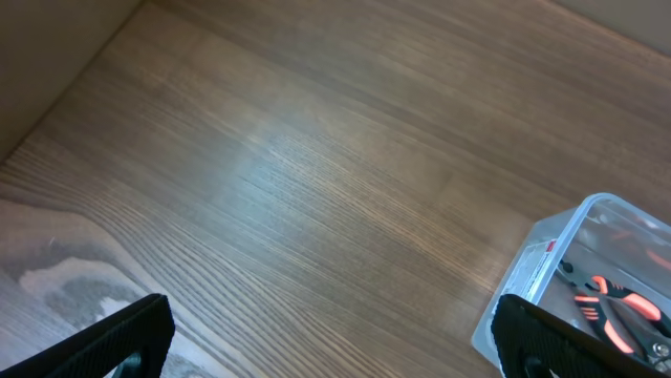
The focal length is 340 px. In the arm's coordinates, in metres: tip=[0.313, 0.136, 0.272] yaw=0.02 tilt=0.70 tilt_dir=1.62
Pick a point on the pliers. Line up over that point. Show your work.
Pliers: at (594, 288)
Where the gripper would land: (340, 283)
Error right in the image ≈ 0.275 m
Error up in the image ≈ -0.003 m
Image right, in the arm's axes = (cos(yaw), sin(yaw)) = (cos(0.02), sin(0.02)) = (1.000, 0.020)
Image up, in the arm's axes = (-sin(yaw), cos(yaw)) = (-0.020, 1.000)
Move = error right * image right + error up * image up = 0.275 * (1.000, 0.020) + (-0.003) * (-0.020, 1.000) = (0.275, 0.003) m
Goal = tip + move = (0.313, 0.136) + (0.275, 0.003) = (0.588, 0.139) m
Distance to move = sqrt(0.275^2 + 0.003^2) = 0.275 m
Already lined up (within 0.02 m)? 0.275 >= 0.02, so no
